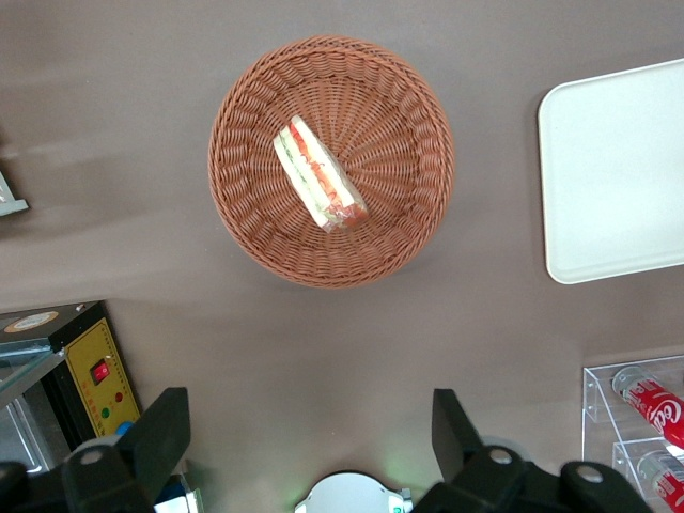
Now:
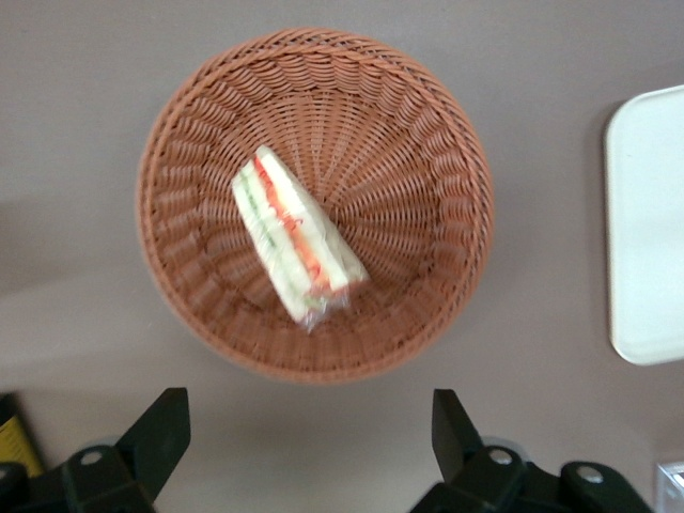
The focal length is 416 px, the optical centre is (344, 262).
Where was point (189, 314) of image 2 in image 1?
[240, 234]
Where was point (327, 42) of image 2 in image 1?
[343, 45]
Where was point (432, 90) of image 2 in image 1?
[412, 78]
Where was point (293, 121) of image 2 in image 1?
[317, 99]
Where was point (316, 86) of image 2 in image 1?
[334, 74]
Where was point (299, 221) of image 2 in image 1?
[322, 164]
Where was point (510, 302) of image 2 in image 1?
[471, 237]
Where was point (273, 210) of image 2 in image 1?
[303, 157]
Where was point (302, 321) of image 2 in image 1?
[323, 227]
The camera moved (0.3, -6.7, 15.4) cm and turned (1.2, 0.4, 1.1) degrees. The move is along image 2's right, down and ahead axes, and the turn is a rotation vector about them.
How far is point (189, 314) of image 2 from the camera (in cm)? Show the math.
Same point in image 1: (240, 234)
Lens distortion: small
Without the rotation = (240, 234) rotated by (-1.2, -0.4, -1.1) degrees = (237, 245)
Shift in y = 245 - 314 = -69 px
Pixels from centre = 245 - 262 = -17 px
Depth = (focal length * move down - pixels from centre * move ahead) / shift = (416 * (-6.7) - (-17) * 15.4) / (-69) = (-2787.2 - (-261.8)) / (-69) = -2525.4 / (-69) = 36.6 cm
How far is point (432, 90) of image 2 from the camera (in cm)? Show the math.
Same point in image 1: (412, 78)
Lens distortion: small
Without the rotation = (412, 78) rotated by (-1.2, -0.4, -1.1) degrees = (405, 87)
Shift in x = 405 - 432 = -27 px
Pixels from centre = 405 - 344 = 61 px
Depth = (focal length * move right - pixels from centre * move ahead) / shift = (416 * 0.3 - 61 * 15.4) / (-27) = (124.8 - 939.4) / (-27) = -814.6 / (-27) = 30.2 cm
